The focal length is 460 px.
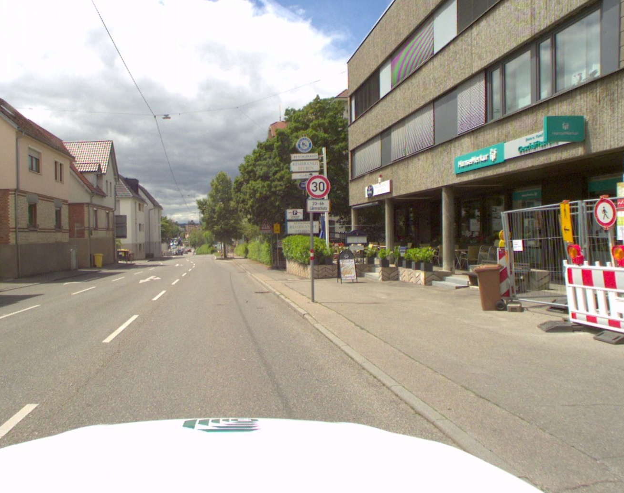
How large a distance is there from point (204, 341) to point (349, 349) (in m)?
2.28

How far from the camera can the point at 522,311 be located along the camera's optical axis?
10.2 m

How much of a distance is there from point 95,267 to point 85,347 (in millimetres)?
31322

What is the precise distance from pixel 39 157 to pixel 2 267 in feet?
22.7

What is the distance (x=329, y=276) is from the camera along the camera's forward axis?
19.9 metres

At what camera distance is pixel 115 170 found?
42.0 metres

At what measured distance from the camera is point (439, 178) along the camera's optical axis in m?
16.8

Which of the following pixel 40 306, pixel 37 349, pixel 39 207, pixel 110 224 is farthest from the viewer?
pixel 110 224

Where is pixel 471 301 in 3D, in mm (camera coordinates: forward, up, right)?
(11707, -1247, 3474)

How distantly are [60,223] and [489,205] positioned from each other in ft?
79.7

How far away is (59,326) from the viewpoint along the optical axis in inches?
329

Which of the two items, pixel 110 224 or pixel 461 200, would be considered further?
pixel 110 224

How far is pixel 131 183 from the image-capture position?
60722 mm

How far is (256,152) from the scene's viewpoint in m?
30.2

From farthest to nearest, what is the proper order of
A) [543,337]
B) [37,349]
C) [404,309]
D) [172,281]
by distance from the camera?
1. [172,281]
2. [404,309]
3. [543,337]
4. [37,349]

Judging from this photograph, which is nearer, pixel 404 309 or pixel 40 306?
pixel 404 309

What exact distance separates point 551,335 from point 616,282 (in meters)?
1.15

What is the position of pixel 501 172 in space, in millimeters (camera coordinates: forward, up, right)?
(13533, 1941, 4754)

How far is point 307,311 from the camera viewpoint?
10.4m

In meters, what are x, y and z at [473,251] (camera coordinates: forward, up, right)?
(18.07, -0.15, 5.44)

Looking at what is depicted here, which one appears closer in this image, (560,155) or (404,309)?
(404,309)

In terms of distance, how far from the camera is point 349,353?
6746mm

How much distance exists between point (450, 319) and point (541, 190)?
8.18 meters
